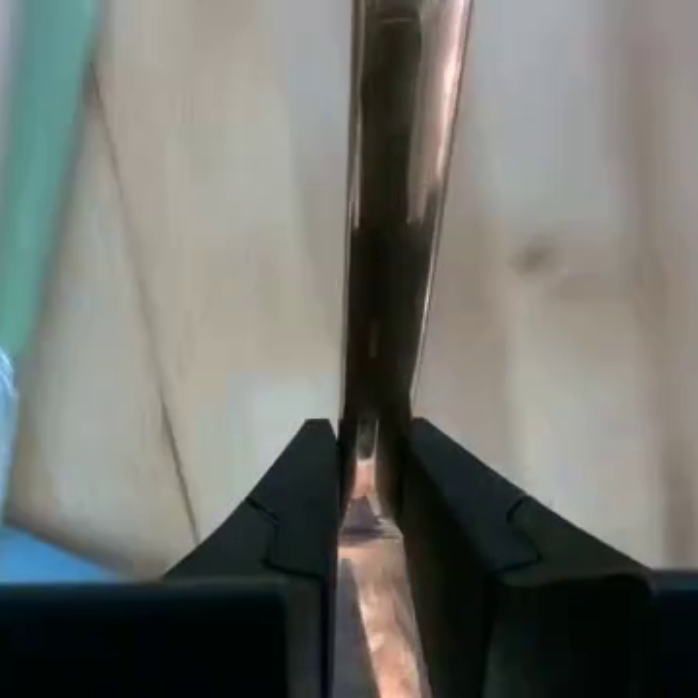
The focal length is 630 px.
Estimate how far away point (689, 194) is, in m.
0.14
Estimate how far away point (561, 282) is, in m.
0.15
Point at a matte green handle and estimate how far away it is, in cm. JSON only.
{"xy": [6, 307], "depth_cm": 16.4}
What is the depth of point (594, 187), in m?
0.15
